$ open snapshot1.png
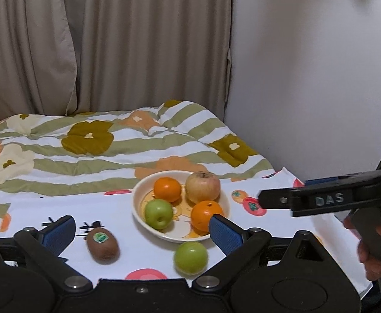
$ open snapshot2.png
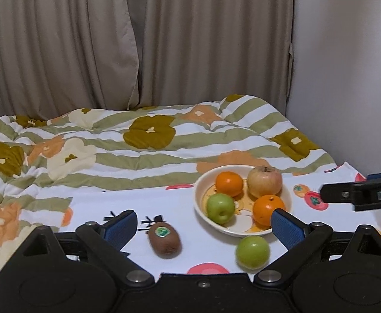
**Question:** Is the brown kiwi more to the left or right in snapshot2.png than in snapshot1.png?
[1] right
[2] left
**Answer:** 1

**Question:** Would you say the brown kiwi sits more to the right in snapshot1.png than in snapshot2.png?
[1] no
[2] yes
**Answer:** 1

